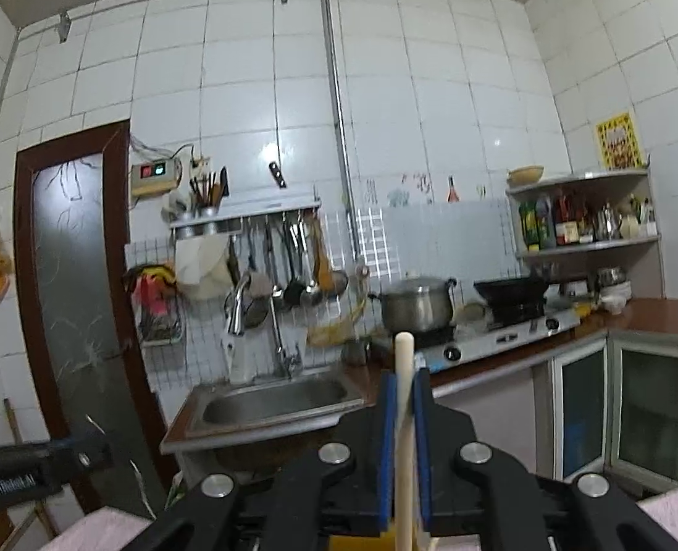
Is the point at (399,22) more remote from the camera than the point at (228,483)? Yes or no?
yes
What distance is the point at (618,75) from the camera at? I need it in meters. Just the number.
1.34
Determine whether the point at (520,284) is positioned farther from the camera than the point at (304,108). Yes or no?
no
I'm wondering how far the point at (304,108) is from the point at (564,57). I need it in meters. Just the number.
1.55
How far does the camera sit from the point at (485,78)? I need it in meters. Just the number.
1.74
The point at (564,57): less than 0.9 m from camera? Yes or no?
no
